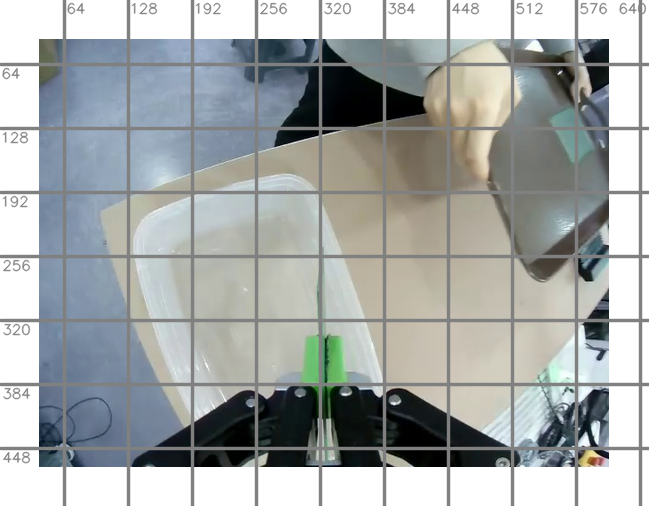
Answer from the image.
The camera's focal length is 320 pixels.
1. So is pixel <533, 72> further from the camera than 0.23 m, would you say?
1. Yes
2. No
1
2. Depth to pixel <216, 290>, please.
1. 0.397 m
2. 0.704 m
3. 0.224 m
1
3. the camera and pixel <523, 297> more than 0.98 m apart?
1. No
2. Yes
1
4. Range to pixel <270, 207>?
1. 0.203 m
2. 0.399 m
2
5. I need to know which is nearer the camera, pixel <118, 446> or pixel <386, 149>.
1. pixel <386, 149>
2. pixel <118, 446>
1
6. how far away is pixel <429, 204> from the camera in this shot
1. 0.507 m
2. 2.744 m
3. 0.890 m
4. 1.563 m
1
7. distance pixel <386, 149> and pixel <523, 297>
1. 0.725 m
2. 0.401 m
2
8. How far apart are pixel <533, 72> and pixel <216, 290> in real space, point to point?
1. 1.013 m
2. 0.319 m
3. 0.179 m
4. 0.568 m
4
